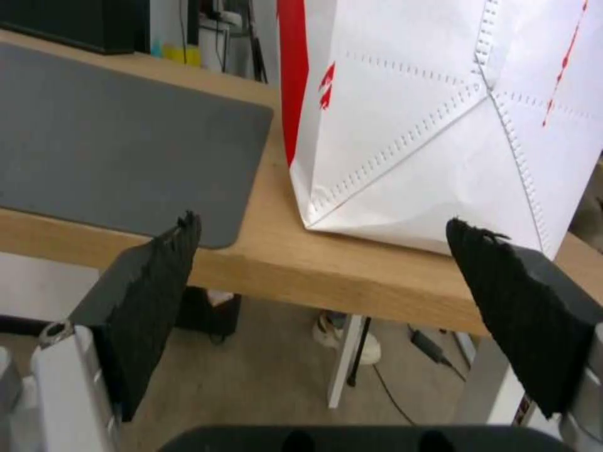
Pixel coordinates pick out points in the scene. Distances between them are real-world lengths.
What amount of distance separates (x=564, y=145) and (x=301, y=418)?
980 mm

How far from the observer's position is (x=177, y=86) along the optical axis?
1.690 feet

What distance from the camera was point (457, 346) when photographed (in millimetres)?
1470

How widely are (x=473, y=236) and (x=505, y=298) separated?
0.021m

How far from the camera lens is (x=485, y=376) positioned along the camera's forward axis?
35.3 cm

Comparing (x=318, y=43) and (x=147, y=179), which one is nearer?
(x=318, y=43)

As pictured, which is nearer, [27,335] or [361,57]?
[361,57]

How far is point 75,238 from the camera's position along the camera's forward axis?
17.9 cm

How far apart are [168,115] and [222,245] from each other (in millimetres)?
252

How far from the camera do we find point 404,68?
0.195m

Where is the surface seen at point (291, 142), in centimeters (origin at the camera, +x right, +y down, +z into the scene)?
(-0.8, -4.9, 24.1)

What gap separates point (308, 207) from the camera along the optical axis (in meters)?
0.222

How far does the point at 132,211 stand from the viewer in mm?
197

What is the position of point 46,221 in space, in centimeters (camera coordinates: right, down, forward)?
(-14.9, -0.2, 17.5)

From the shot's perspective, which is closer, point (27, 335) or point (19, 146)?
point (19, 146)

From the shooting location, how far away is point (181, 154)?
0.945 feet

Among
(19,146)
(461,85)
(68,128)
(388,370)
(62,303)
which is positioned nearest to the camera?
(461,85)

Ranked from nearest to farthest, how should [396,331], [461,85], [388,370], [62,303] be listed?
[461,85] → [62,303] → [388,370] → [396,331]

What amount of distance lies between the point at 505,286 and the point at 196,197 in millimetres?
199

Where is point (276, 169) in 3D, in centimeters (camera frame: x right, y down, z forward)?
(-2.7, -4.3, 31.2)

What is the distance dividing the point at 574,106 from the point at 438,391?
4.080 ft

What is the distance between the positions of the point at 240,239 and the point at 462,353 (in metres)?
1.547

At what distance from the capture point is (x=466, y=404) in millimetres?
377
